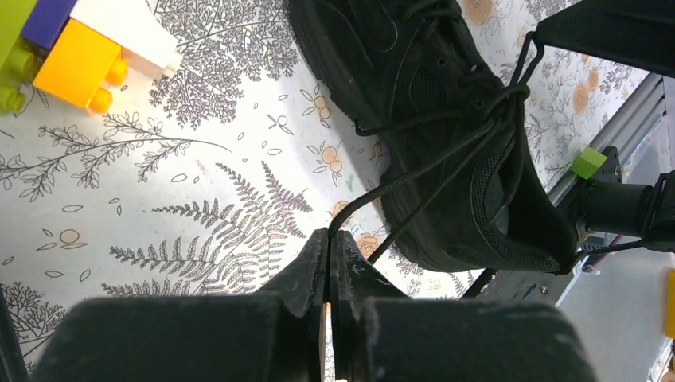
distance camera the surface at [414, 165]
Give it in centimetres.
22.3
I'm trying to figure out if the surface at [369, 240] or the surface at [40, 302] is closer to the camera. Which?
surface at [40, 302]
How far back from the lens is the surface at [643, 340]? Give it in centimetres.
62.0
Straight-line distance, the surface at [643, 340] to the surface at [369, 240]? Give it in centimetres.
67.7
Compared with the surface at [93, 27], is the surface at [375, 143] closer to the camera?
No.
